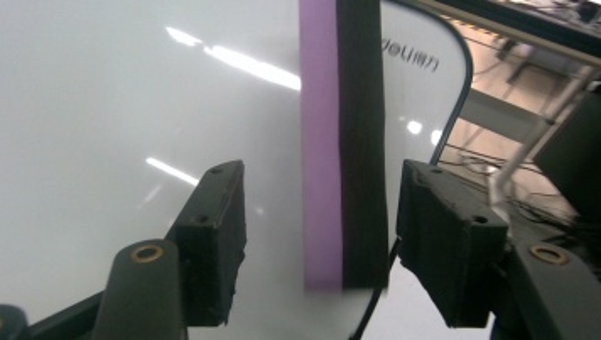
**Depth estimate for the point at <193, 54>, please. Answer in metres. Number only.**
0.180

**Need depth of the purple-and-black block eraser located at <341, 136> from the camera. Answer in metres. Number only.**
0.129

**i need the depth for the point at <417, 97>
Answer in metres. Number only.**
0.167

